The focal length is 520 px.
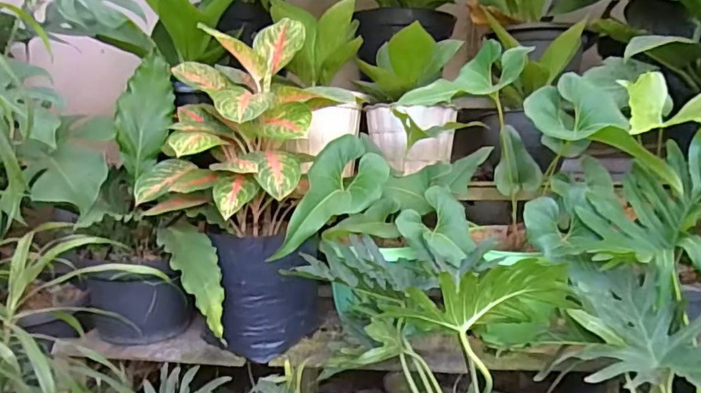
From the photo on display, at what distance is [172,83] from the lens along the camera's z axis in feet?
4.053

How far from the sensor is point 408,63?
1239mm

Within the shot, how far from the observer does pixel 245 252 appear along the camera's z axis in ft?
3.378

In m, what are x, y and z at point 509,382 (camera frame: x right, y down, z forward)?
(0.531, 0.622, 1.712)

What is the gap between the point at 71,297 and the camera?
4.362 feet

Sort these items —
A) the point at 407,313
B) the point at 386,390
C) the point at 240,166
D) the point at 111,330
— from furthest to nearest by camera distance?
the point at 386,390, the point at 111,330, the point at 240,166, the point at 407,313

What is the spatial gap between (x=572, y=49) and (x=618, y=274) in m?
0.702

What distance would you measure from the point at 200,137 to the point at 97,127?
37.7 centimetres

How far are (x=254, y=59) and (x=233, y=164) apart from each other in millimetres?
240

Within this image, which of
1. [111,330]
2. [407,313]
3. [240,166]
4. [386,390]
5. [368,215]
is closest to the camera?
[407,313]

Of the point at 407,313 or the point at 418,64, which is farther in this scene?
the point at 418,64

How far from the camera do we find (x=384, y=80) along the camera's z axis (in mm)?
1264

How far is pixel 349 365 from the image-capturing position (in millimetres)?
894

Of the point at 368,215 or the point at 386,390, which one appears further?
the point at 386,390

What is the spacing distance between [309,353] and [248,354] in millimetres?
132

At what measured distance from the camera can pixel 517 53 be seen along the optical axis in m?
1.000

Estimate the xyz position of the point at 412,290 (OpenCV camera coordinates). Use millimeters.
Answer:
(90, 137, 744)

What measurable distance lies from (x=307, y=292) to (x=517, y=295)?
1.584ft

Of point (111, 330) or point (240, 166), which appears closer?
point (240, 166)

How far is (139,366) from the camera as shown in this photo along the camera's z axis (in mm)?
1407

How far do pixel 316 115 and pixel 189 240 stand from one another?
480 mm

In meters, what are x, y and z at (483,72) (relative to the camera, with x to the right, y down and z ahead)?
(0.273, -0.256, 1.056)

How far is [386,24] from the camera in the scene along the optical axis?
5.516ft
